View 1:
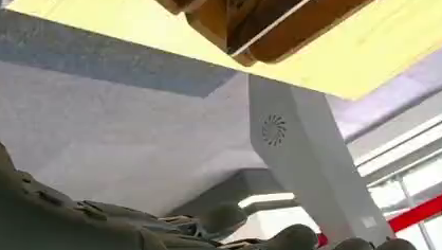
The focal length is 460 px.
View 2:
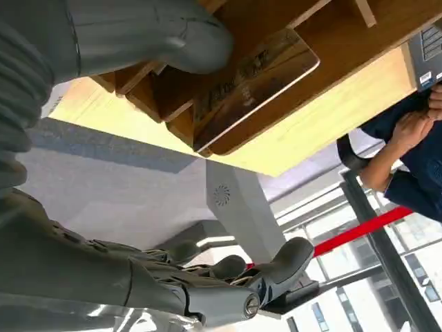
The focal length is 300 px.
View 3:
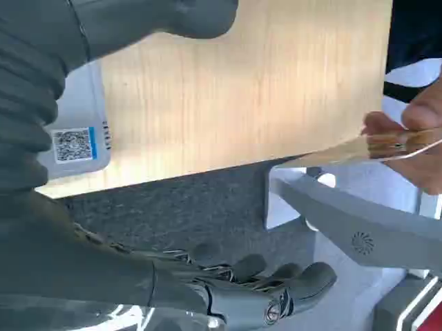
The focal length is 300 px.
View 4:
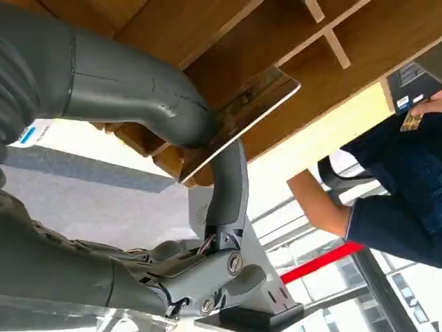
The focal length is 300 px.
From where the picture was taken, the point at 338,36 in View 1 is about 0.436 m away.
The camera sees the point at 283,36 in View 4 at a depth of 0.127 m.
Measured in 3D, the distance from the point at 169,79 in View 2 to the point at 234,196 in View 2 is 1.264 m.
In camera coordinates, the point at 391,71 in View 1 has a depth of 0.554 m.
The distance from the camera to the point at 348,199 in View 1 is 1.244 m.
